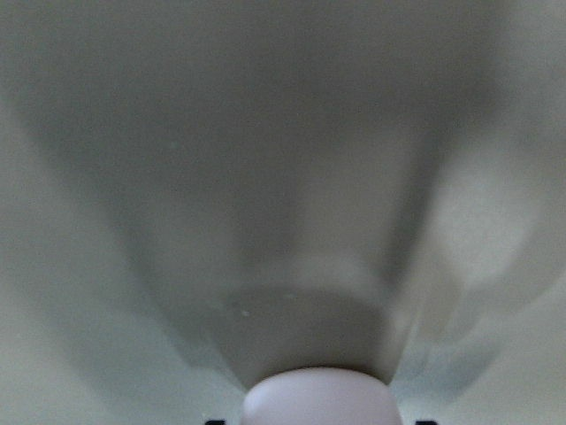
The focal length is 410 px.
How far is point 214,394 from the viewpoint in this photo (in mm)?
164

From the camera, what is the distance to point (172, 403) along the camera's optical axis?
172mm

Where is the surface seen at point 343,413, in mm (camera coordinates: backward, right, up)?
(-131, 19, -65)

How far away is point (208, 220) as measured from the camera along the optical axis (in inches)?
3.45

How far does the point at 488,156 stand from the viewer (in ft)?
0.25

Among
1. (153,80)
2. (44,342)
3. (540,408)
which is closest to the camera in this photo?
(153,80)

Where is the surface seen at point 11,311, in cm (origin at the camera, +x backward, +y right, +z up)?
(-11.6, -7.8, -2.8)

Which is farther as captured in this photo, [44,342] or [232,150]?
[44,342]

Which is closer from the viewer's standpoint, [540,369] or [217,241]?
[217,241]

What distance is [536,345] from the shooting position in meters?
0.13

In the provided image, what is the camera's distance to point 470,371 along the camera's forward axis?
0.15m

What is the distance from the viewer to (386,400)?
143mm

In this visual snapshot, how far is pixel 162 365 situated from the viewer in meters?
0.14

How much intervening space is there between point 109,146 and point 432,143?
5.8 cm

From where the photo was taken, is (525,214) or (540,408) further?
(540,408)

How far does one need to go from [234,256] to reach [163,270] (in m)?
0.02

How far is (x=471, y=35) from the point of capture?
0.193 feet

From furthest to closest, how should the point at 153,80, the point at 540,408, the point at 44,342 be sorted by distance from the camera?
the point at 540,408 > the point at 44,342 > the point at 153,80

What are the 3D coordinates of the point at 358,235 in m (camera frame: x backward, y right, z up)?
(-0.091, 0.017, -0.005)

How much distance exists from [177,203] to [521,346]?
11.9 cm

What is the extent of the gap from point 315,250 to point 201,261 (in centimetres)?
2.8

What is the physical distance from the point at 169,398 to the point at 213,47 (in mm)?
152

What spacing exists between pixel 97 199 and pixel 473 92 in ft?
0.24
